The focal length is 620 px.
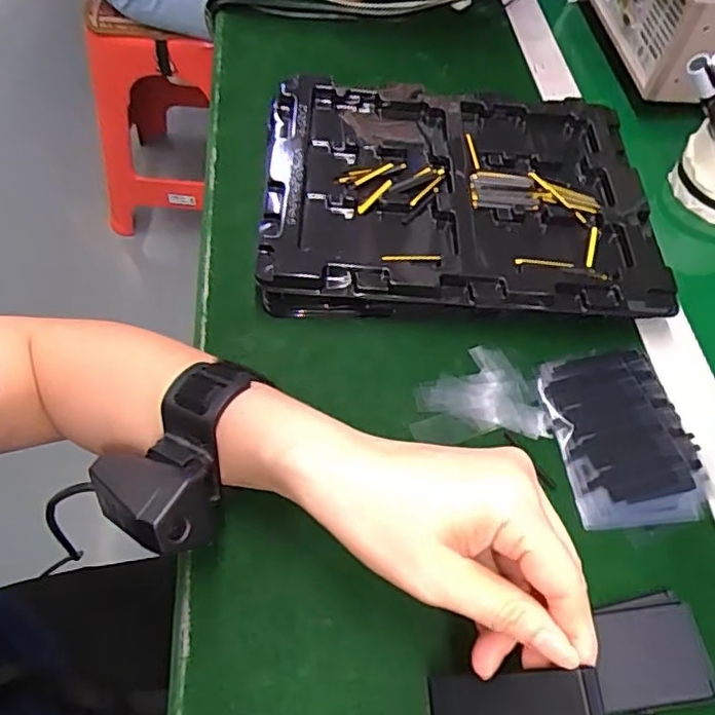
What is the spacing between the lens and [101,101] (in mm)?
1162

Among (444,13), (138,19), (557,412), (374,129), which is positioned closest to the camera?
(557,412)

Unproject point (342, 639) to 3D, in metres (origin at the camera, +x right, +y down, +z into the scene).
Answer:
(-0.007, 0.138, 0.303)

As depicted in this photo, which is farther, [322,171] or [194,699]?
[322,171]

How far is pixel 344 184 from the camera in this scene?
437mm

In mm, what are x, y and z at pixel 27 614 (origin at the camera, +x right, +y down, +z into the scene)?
(-269, 209, 502)

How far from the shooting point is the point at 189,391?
0.951 feet

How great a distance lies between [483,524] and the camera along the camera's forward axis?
22.8 centimetres

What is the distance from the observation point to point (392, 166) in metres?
0.446

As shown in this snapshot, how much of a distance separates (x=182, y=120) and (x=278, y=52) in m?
1.045

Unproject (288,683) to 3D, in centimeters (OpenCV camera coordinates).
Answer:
(-3.3, 15.4, 29.1)

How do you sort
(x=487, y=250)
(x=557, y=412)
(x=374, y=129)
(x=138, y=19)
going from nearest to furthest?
(x=557, y=412) → (x=487, y=250) → (x=374, y=129) → (x=138, y=19)

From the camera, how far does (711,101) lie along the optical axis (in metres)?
0.442

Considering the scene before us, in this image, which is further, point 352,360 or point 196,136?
point 196,136

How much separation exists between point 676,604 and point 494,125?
370mm

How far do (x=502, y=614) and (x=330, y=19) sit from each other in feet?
1.812

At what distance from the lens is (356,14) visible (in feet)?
1.941

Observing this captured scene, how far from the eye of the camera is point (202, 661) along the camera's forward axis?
0.292 meters

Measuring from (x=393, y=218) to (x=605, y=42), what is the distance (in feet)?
1.188

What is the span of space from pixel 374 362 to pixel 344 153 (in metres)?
0.170

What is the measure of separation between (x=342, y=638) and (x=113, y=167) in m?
1.190

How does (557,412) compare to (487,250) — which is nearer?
(557,412)

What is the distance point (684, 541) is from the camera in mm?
346
